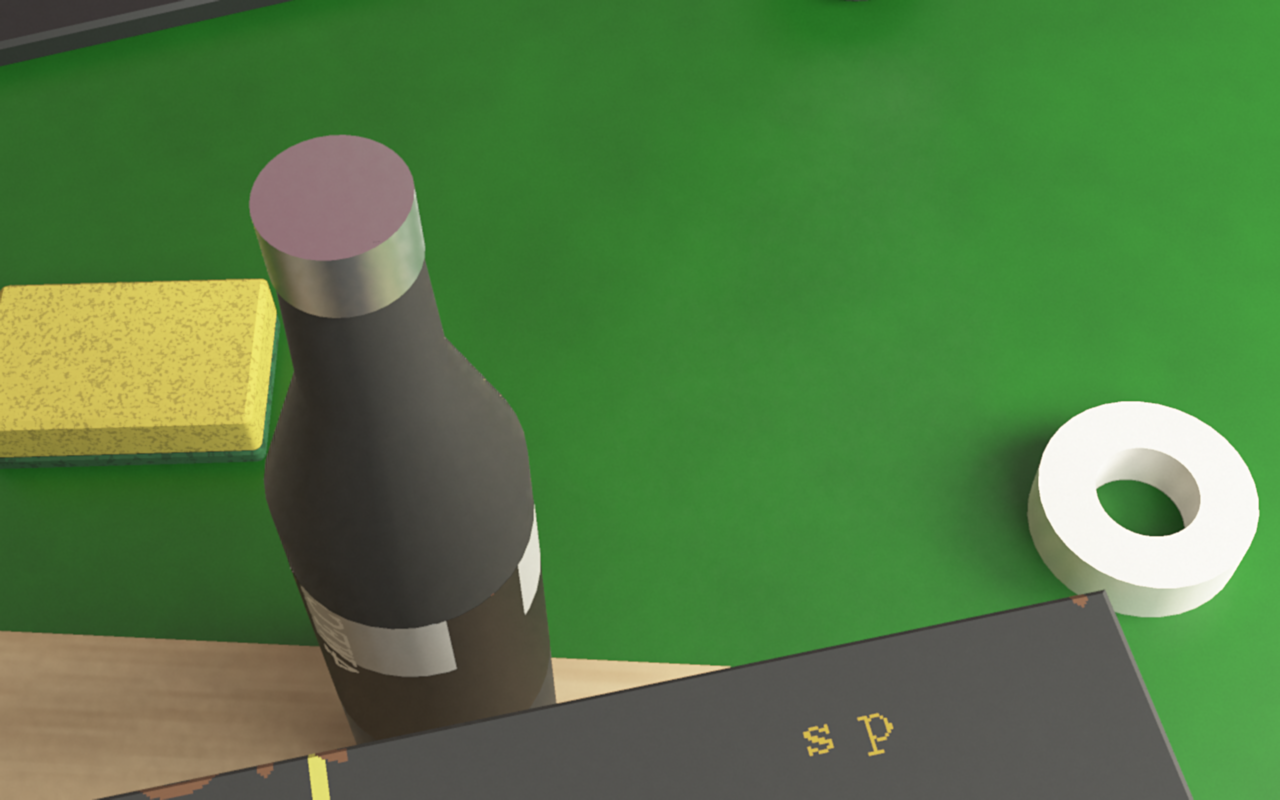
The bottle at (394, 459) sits 13.8 in from the camera.
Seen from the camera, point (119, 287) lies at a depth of 22.0 in.
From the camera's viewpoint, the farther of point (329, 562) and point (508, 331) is point (508, 331).
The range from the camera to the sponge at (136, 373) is 21.3 in.
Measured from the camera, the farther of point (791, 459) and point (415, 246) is point (791, 459).
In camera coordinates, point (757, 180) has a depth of 24.3 in.
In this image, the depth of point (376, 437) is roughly 13.6 in.
